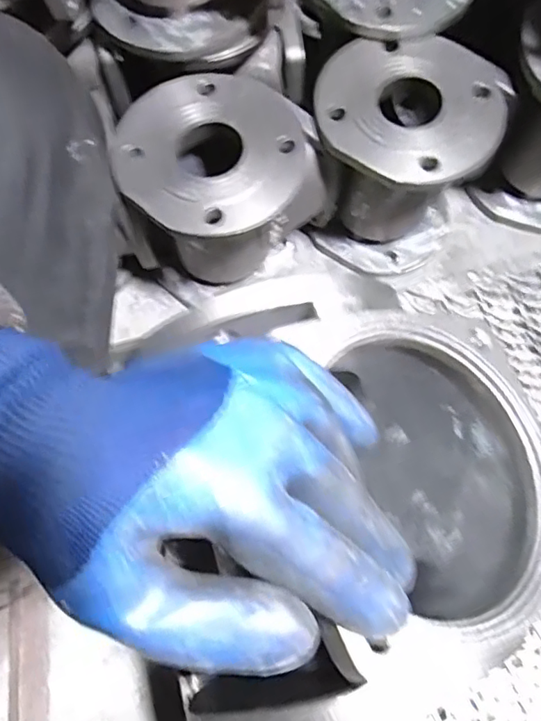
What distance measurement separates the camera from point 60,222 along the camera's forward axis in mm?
281

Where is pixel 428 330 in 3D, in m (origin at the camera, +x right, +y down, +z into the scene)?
(0.081, -0.015, 0.282)

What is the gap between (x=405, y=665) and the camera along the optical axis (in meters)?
0.386

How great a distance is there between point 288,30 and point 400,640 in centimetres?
58.6

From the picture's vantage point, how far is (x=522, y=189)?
0.671 meters

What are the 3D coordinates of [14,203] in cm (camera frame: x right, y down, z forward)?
(-12.2, -7.5, 26.4)

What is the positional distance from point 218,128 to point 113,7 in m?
0.157

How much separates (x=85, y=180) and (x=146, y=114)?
291 millimetres

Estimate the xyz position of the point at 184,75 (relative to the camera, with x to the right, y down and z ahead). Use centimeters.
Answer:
(-8.4, -28.1, 54.5)

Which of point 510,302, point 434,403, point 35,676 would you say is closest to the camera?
point 434,403

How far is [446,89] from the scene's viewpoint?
530mm

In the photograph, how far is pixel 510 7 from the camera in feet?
1.819

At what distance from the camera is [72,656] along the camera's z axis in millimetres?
557

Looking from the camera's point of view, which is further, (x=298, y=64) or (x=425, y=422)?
(x=298, y=64)

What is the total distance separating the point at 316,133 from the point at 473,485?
38.2 cm

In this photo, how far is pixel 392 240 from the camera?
68.4 centimetres

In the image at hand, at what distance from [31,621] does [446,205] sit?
0.659 m

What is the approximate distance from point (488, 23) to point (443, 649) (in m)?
0.585

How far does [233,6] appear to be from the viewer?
0.541 m

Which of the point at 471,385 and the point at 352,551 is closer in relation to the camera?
the point at 352,551

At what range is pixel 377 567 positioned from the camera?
0.190 meters

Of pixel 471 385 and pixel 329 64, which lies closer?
pixel 471 385

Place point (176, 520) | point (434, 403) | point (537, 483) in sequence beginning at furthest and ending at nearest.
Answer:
1. point (434, 403)
2. point (537, 483)
3. point (176, 520)
